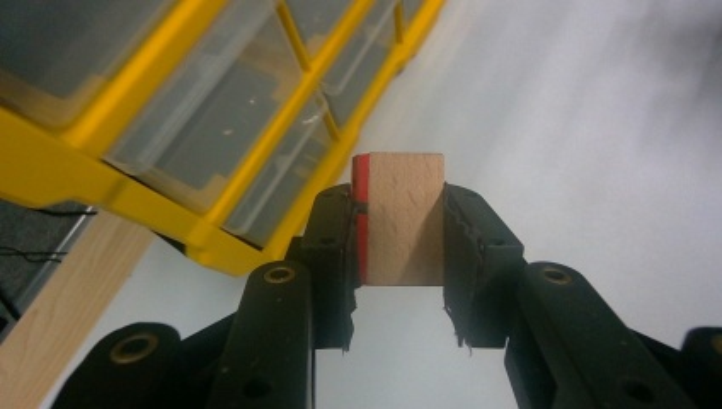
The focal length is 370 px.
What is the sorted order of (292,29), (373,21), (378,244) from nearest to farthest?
(378,244)
(292,29)
(373,21)

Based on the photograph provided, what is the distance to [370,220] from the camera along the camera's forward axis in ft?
0.28

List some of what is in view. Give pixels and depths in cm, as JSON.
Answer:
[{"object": "wooden block", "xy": [402, 218], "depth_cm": 8.7}]

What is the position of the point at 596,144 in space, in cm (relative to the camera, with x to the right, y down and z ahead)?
(21.0, -5.4, 32.7)

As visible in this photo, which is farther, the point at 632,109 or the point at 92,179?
the point at 632,109

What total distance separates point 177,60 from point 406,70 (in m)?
0.27

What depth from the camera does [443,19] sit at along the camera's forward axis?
398 mm

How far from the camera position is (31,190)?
128 mm

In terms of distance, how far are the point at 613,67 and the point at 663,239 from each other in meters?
0.17

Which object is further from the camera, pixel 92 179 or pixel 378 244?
pixel 92 179

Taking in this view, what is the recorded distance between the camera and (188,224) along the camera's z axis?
202mm

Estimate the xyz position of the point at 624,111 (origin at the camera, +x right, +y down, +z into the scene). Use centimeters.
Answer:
(23.9, -8.5, 33.3)

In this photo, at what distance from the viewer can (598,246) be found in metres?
0.30

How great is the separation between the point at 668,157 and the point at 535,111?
0.375 feet

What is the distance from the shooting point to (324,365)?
0.983 feet

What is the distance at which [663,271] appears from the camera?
0.936 ft

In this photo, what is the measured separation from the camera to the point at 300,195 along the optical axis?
322 mm

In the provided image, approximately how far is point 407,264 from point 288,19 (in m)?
0.17
